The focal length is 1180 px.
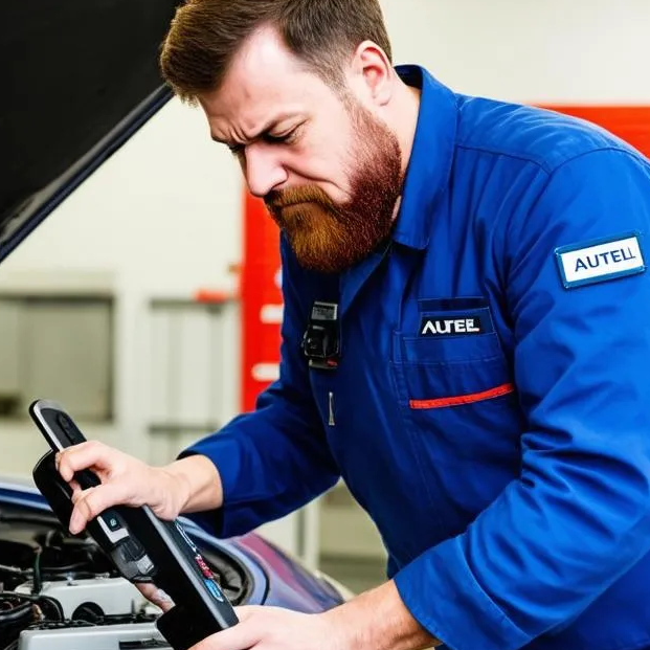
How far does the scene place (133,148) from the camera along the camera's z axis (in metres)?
4.51

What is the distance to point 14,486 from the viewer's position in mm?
2185

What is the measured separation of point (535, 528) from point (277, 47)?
525mm

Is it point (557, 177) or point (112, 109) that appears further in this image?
point (112, 109)

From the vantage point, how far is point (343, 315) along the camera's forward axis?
1.35 meters

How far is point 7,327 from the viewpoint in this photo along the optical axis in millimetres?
4577

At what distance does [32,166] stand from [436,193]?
0.78 metres

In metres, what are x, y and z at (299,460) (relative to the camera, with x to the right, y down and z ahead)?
(-0.03, 0.18, 1.59)

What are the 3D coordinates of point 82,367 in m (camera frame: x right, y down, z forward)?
(-0.94, 0.17, 4.57)

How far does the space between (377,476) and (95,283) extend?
10.9ft

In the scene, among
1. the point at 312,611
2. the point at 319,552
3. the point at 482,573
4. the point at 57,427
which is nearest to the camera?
the point at 482,573

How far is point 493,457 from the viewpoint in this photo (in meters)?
1.26

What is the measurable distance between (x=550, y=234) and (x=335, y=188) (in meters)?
0.23

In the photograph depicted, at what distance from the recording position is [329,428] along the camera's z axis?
1.42 metres

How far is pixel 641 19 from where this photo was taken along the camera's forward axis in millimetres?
4228

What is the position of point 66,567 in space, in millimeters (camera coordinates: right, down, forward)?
(-376, 353, 1704)

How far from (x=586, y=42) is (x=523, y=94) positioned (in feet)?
0.92

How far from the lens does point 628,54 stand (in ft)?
13.9

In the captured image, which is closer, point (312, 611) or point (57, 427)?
point (57, 427)

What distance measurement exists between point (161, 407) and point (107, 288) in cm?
51

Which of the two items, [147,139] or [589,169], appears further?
[147,139]

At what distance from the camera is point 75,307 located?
4569 millimetres

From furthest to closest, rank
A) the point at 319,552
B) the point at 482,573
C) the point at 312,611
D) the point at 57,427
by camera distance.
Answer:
the point at 319,552 > the point at 312,611 > the point at 57,427 > the point at 482,573
